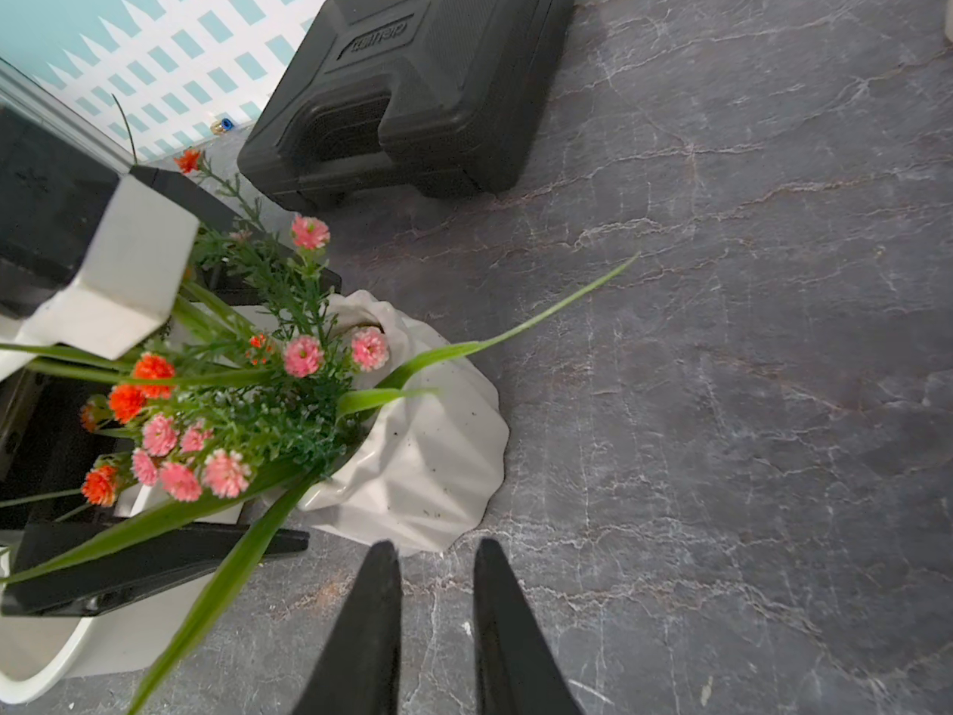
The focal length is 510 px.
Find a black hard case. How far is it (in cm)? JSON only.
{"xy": [415, 65], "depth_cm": 31.2}
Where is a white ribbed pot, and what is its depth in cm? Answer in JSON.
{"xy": [415, 450], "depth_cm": 17.7}
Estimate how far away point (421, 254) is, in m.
0.33
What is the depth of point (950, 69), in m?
0.20
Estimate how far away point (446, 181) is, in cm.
30.8
